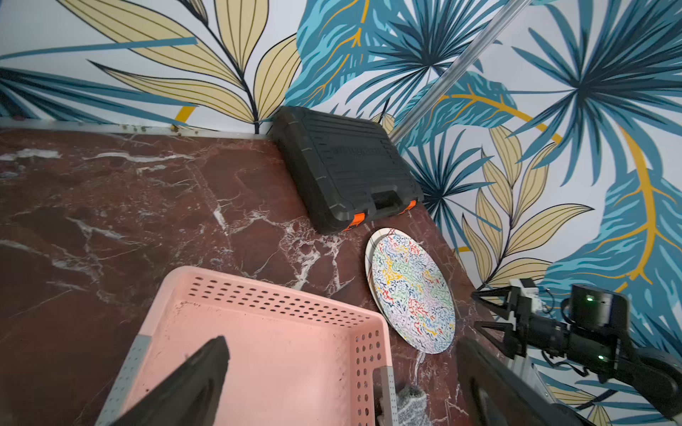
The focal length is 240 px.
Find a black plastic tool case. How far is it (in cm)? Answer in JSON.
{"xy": [349, 170], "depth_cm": 52.3}
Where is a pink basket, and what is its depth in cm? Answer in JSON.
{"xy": [309, 345], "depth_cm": 36.5}
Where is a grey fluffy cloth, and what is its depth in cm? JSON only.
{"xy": [415, 394], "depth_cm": 40.5}
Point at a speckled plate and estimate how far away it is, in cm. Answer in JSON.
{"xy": [413, 296], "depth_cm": 54.3}
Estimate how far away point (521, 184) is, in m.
0.664
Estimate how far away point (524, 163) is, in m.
0.654
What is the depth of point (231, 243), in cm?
37.7
